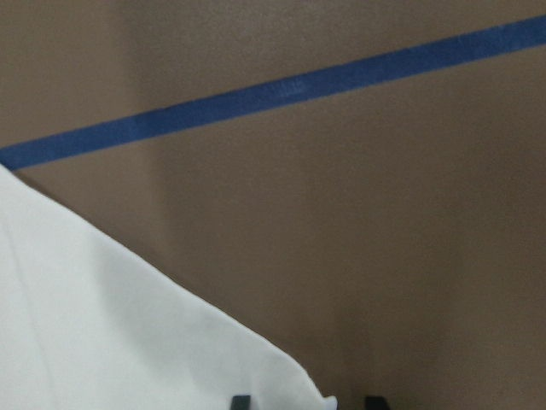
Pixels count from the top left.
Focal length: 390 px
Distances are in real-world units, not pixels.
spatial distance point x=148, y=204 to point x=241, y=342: 6.6 centimeters.
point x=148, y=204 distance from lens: 15.8 centimeters.
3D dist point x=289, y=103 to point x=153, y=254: 8.1 centimeters.
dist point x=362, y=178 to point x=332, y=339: 6.4 centimeters.
